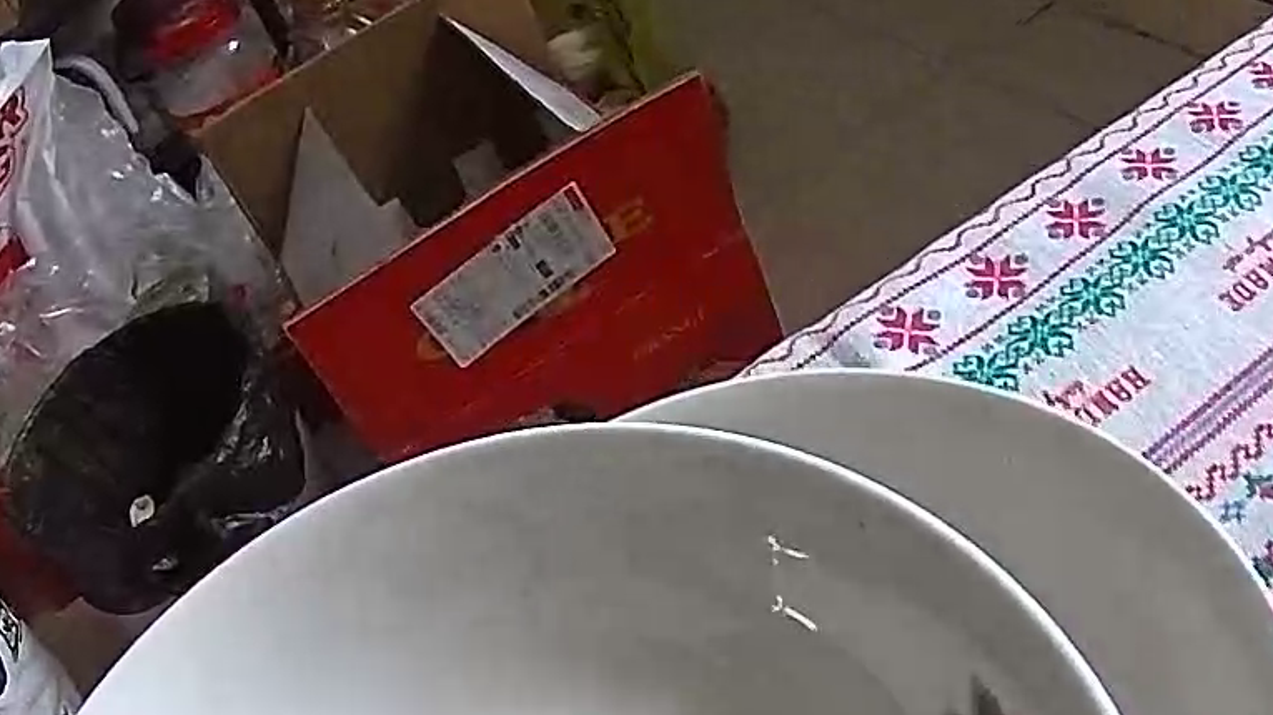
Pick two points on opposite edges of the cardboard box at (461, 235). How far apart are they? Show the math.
Real size ≈ 29.3 cm
Endpoints: (298, 313), (718, 114)
Apparent size = √((718 − 298)² + (313 − 114)²) = 465 px
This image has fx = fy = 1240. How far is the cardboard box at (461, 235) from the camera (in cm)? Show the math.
Distance = focal length × real size ÷ apparent size = 1240 × 29.3 ÷ 465 = 78.1 cm
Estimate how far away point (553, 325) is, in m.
0.820
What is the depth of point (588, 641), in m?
0.170
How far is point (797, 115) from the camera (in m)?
1.316
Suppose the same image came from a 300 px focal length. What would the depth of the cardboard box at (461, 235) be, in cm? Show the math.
Distance = focal length × real size ÷ apparent size = 300 × 29.3 ÷ 465 = 18.9 cm
